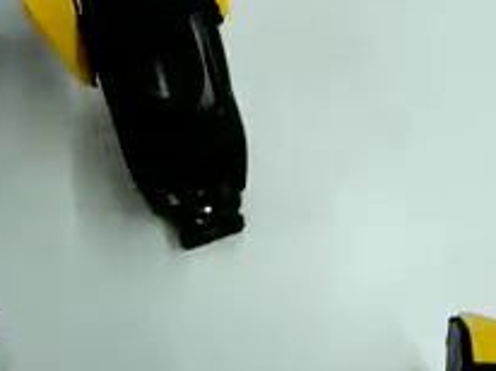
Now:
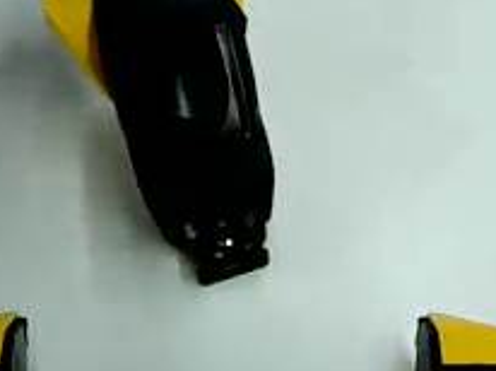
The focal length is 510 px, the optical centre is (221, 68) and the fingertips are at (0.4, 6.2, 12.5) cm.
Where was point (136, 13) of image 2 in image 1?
[119, 5]
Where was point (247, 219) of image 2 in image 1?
[223, 189]
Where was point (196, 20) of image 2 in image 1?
[171, 10]
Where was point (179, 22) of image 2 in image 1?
[155, 10]
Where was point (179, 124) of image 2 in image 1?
[159, 102]
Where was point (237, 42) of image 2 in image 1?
[209, 29]
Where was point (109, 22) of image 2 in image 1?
[94, 15]
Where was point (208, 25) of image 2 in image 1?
[183, 14]
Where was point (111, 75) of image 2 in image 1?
[97, 62]
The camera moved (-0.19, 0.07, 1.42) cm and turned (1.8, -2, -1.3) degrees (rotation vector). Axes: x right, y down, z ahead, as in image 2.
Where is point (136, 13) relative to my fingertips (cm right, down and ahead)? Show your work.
Same point in image 1: (119, 5)
Lens distortion: small
Without the rotation = (119, 5) rotated by (-1.8, 2, 1.3) degrees = (139, 19)
Parallax in y = 19 − 13 = 6 px, too small to triangulate
Estimated depth ≈ 15.2 cm
Right of the camera = (x − centre x) × depth / focal length = (136 − 221) × 15.2 / 510 = -2.5 cm
Down from the camera = (y − centre y) × depth / focal length = (13 − 68) × 15.2 / 510 = -1.6 cm
From the fingertips = (right, down, depth) − fingertips = (-2.5, -1.6, 15.2) − (0.4, 6.2, 12.5) = (-2.9, -7.8, 2.7) cm
Would the fingertips close on that exact spot? no
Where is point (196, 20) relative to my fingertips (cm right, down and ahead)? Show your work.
Same point in image 1: (171, 10)
Lens distortion: small
Without the rotation = (171, 10) rotated by (-1.8, 2, 1.3) degrees = (190, 25)
Parallax in x = 190 − 196 = -6 px, too small to triangulate
Estimated depth ≈ 15.2 cm
Right of the camera = (x − centre x) × depth / focal length = (196 − 221) × 15.2 / 510 = -0.7 cm
Down from the camera = (y − centre y) × depth / focal length = (20 − 68) × 15.2 / 510 = -1.4 cm
From the fingertips = (right, down, depth) − fingertips = (-0.7, -1.4, 15.2) − (0.4, 6.2, 12.5) = (-1.1, -7.6, 2.7) cm
Would the fingertips close on that exact spot? no
